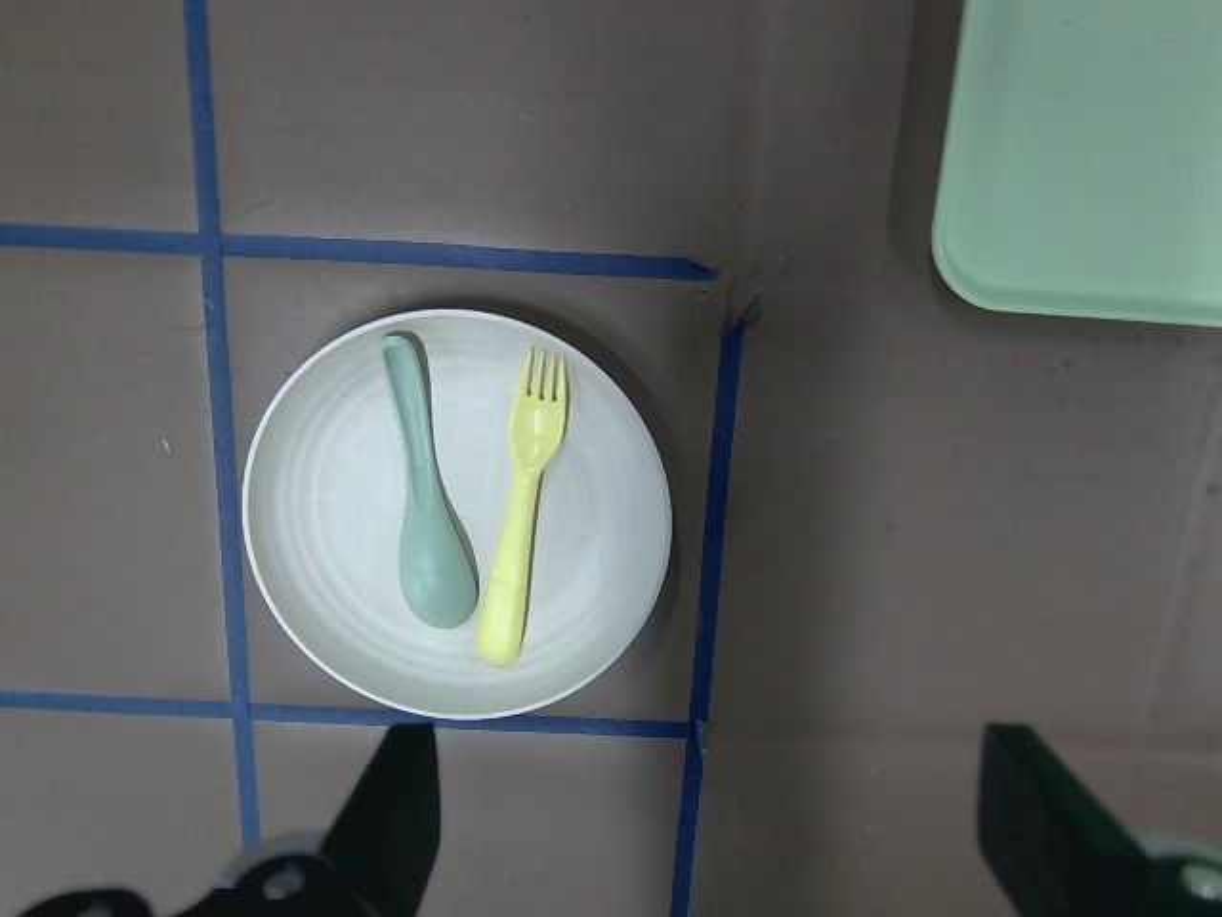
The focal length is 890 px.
Could you tell me the width of the plate @ 325,486, in cm?
20.2 cm.
